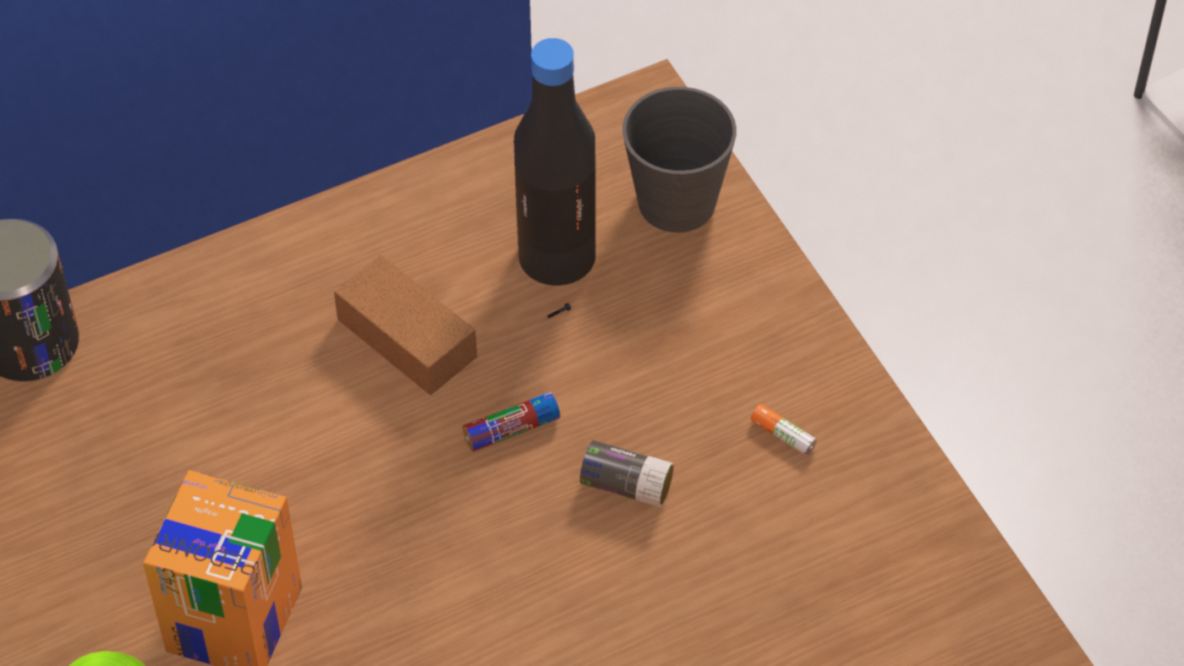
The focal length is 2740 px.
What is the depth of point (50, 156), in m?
2.403
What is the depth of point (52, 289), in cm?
197.8
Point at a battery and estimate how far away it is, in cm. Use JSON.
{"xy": [627, 473], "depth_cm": 195.6}
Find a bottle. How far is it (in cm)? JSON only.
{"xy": [555, 173], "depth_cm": 198.4}
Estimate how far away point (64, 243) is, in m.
2.498
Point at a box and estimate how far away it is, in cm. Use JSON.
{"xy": [406, 324], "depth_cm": 202.6}
